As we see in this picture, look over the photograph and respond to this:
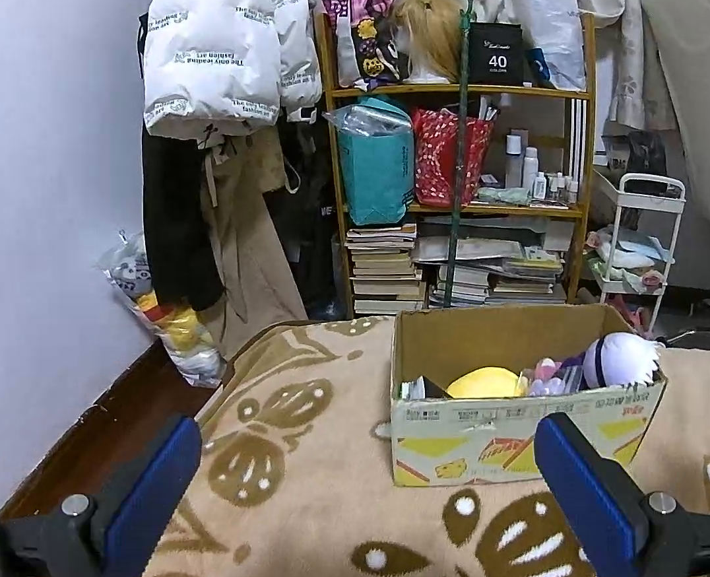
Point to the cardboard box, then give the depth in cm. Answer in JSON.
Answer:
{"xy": [520, 438], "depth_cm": 29.8}

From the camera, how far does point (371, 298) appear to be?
1210 mm

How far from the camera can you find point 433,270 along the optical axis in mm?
1176

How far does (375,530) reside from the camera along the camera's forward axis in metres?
0.307

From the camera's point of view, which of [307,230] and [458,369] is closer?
[458,369]

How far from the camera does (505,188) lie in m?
1.048

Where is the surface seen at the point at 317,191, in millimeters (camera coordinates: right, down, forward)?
(-112, -289, 1191)

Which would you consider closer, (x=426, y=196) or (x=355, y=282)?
(x=426, y=196)

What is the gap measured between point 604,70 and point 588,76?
0.308 metres

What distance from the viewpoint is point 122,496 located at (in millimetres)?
66

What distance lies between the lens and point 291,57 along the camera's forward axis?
0.803 meters

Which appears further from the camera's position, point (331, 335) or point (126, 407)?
point (126, 407)

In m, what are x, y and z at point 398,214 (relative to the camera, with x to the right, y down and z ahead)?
(0.113, -0.196, 1.060)

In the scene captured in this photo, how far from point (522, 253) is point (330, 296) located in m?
0.599

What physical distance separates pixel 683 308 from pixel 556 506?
4.581 ft

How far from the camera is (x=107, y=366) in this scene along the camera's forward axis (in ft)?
3.377

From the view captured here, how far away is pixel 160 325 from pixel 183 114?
63.9 centimetres

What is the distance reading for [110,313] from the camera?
1.025m
